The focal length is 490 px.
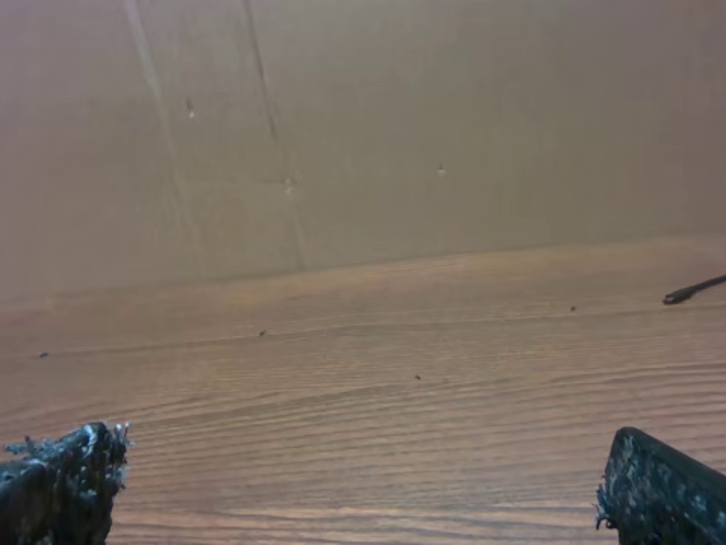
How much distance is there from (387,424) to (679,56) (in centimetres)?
48.6

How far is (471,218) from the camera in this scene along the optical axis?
60.7 cm

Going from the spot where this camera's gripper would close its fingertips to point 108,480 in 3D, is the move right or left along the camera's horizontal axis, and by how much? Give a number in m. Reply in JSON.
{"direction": "left", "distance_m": 0.047}

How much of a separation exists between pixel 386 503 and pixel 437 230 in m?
0.378

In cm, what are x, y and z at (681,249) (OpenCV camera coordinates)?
(35.8, -2.6, 54.1)

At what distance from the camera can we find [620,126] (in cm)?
54.2

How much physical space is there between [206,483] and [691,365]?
0.372 meters

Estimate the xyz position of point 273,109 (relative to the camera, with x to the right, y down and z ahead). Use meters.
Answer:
(-0.107, -0.194, 0.585)

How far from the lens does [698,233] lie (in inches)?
22.37

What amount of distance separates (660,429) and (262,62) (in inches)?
20.73

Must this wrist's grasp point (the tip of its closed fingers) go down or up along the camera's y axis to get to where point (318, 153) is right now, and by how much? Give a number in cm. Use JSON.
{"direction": "up", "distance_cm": 17.9}

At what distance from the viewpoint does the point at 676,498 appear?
0.242 feet

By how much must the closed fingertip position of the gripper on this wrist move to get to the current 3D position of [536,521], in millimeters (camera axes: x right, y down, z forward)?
(98, 108, 182)

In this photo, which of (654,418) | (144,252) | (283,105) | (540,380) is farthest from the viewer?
(144,252)

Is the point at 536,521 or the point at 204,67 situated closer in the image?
the point at 536,521

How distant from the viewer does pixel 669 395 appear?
346 mm

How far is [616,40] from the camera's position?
0.509 m

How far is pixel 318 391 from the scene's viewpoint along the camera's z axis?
42.1cm

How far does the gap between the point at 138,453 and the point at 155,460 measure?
0.020 meters

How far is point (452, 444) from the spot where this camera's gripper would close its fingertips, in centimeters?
26.8

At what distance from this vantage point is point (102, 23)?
1.865 feet

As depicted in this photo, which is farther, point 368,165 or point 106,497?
point 368,165

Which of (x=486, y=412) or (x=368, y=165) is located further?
(x=368, y=165)

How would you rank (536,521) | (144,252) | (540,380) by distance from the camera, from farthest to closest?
(144,252) → (540,380) → (536,521)

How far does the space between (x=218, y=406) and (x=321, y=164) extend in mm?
315

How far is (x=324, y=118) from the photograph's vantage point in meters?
0.581

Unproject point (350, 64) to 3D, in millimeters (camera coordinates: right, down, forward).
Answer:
(-14, -236, 553)
